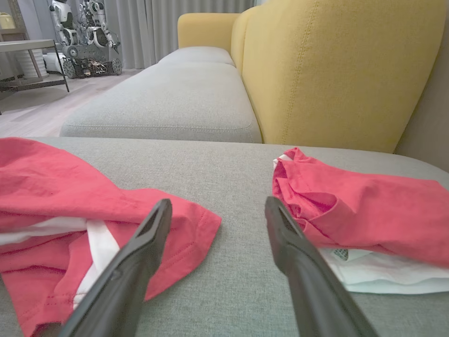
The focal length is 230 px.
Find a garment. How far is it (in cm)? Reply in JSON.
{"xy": [24, 216], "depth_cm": 17.0}
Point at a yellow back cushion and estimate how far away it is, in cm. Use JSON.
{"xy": [340, 53], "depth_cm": 43.8}
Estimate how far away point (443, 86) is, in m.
0.445
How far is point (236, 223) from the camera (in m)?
0.237
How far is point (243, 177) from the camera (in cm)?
31.0
